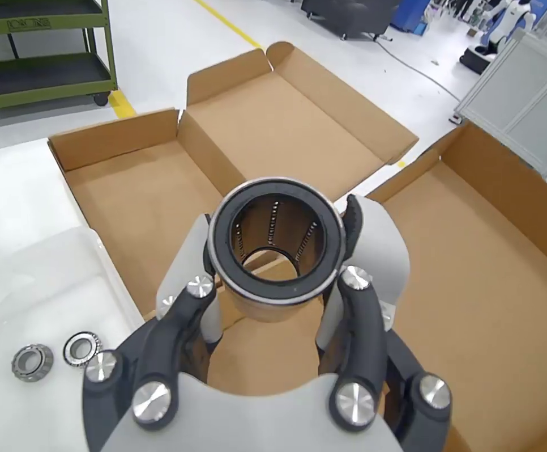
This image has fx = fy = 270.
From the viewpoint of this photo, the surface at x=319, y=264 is 10 centimeters away.
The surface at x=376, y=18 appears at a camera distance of 265 centimeters.
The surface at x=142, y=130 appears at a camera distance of 45 centimeters.
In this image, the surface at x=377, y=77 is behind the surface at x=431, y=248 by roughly 209 centimeters.
